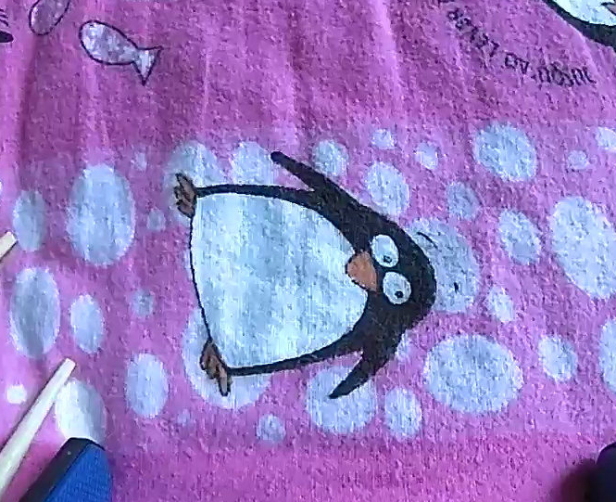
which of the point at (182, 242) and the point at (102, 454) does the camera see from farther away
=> The point at (182, 242).
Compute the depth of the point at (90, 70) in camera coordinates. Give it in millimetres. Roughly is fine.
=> 135 mm.
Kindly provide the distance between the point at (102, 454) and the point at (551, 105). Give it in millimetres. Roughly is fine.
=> 126 mm.
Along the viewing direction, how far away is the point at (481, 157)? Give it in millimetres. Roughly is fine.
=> 123 mm.
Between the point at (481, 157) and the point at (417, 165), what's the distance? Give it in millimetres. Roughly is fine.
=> 15 mm.
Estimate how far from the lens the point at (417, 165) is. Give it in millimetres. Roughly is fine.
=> 124 mm.
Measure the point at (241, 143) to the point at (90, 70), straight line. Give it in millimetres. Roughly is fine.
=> 47 mm.
